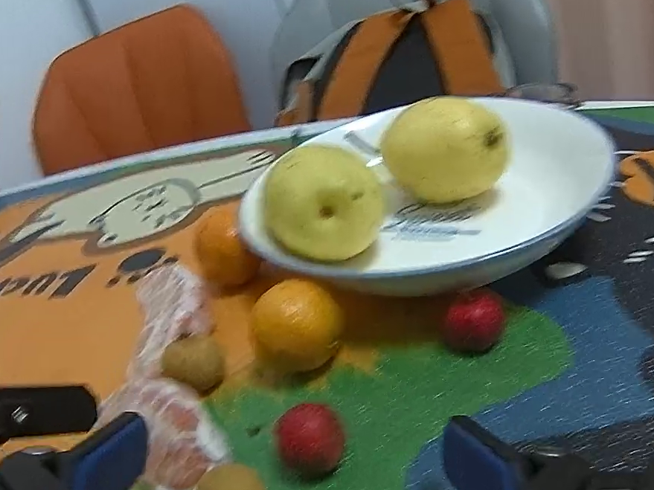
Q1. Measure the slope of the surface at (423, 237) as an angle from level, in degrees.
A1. 1

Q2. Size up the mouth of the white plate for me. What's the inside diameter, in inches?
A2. 7

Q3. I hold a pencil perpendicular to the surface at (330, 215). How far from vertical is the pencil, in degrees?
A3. 68

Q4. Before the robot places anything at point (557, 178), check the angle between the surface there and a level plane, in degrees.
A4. 39

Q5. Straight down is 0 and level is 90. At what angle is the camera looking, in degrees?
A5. 61

